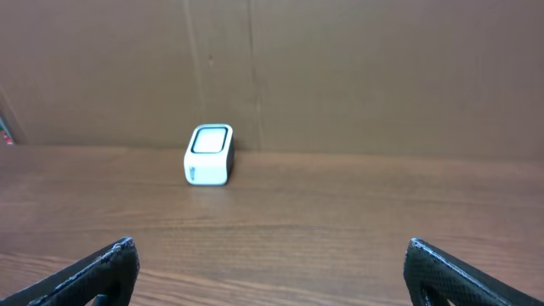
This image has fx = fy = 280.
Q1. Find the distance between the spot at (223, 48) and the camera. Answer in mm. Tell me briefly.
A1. Estimated at 613 millimetres.

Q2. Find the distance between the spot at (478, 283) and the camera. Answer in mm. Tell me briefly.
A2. Estimated at 62 millimetres.

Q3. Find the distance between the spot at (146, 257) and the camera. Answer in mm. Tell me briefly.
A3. Estimated at 416 millimetres.

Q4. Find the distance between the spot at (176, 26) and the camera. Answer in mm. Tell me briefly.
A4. Estimated at 613 millimetres.

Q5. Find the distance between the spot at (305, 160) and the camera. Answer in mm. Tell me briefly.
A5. Estimated at 650 millimetres.

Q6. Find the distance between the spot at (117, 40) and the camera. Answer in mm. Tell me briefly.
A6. Estimated at 660 millimetres.

